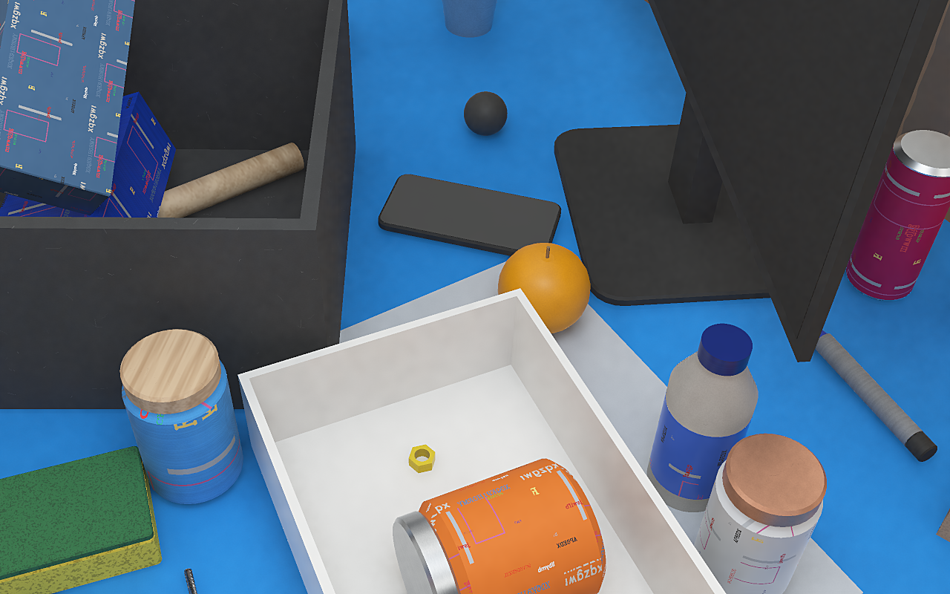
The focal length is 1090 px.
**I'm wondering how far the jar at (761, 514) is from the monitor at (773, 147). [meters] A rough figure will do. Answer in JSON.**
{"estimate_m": 0.23}

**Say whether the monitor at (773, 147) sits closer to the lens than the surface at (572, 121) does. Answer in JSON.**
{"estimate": true}

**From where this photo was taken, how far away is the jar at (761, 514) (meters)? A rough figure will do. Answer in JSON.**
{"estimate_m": 0.60}

